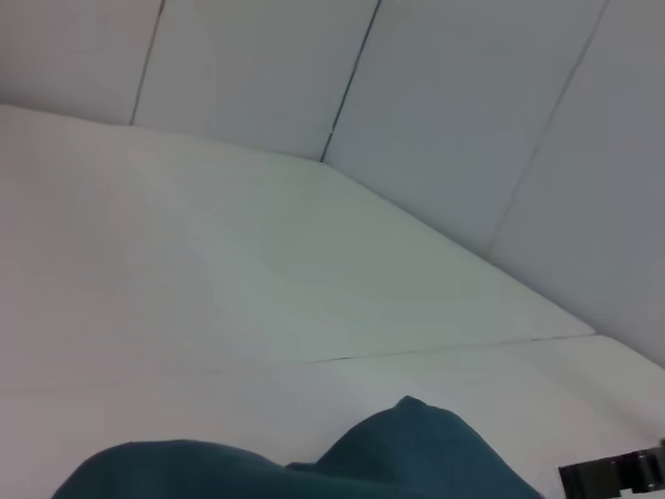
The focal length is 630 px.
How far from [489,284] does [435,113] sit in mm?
330

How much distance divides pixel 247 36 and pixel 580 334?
64.6cm

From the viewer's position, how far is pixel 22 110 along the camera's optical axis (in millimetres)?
807

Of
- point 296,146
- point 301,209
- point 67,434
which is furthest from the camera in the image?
point 296,146

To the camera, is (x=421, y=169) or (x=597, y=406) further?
(x=421, y=169)

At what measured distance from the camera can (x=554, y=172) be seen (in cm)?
89.0

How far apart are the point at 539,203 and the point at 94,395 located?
71.9cm

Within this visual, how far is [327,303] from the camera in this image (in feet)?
1.929

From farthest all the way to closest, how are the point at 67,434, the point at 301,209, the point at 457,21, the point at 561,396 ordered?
the point at 457,21, the point at 301,209, the point at 561,396, the point at 67,434

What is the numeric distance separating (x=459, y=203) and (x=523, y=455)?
0.595 metres

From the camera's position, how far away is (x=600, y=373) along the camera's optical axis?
0.676 metres

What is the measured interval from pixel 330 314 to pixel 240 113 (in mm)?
576

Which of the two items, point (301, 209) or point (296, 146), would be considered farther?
point (296, 146)

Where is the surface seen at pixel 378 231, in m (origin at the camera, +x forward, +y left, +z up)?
(0.896, -0.075, 0.032)

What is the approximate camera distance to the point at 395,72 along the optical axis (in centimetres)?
109.5

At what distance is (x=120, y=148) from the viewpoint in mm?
811

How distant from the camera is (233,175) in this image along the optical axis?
2.923 feet

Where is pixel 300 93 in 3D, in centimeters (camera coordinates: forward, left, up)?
(110.6, 4.3, 28.0)

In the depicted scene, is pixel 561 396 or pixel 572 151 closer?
pixel 561 396

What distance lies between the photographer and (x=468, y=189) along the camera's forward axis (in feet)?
3.252

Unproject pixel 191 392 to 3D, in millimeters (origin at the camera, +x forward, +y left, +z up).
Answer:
(384, 81, -84)

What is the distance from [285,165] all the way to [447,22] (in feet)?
1.137

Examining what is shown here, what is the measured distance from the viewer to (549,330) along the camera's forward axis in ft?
2.478
